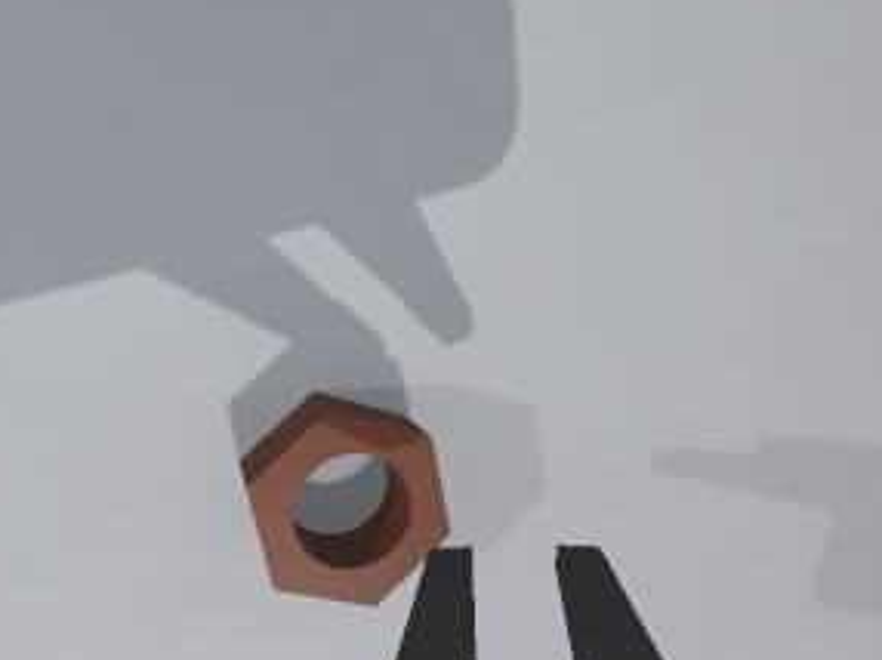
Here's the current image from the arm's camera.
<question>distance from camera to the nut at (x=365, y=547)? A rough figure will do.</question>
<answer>around 17 cm</answer>
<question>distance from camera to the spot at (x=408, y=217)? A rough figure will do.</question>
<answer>around 17 cm</answer>
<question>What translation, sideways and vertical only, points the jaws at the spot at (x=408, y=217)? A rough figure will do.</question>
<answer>left by 2 cm; up by 5 cm</answer>
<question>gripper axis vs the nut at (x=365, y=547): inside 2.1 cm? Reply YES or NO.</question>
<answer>NO</answer>
